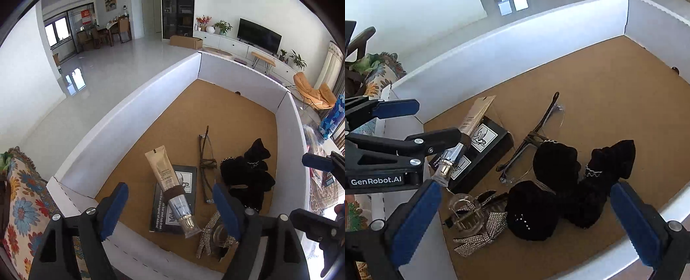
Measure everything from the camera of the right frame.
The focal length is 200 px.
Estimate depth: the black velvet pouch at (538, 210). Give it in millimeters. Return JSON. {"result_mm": 181}
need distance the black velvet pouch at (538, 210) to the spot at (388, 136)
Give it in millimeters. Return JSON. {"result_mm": 200}
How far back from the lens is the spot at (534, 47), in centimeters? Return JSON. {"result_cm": 30.2}
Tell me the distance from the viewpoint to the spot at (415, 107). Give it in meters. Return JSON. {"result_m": 0.207}
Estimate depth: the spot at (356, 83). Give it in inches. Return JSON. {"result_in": 26.3}
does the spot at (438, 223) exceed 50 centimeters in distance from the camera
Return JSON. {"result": false}
